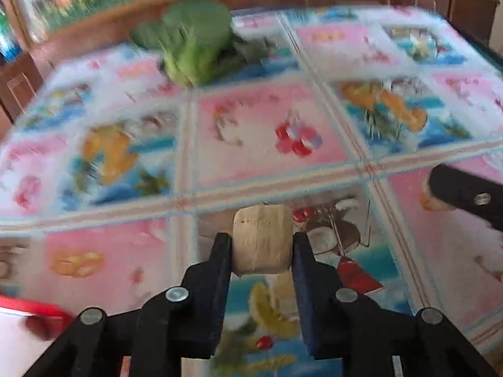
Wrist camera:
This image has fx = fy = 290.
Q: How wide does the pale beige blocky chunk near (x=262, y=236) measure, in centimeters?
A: 2.4 centimeters.
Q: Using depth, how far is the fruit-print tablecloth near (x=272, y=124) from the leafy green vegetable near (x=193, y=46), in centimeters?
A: 13.1 centimeters.
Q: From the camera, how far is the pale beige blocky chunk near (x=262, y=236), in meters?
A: 0.108 meters.
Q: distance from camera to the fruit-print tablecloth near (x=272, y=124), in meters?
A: 0.261 meters.
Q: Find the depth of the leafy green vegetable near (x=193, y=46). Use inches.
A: 11.4 inches.
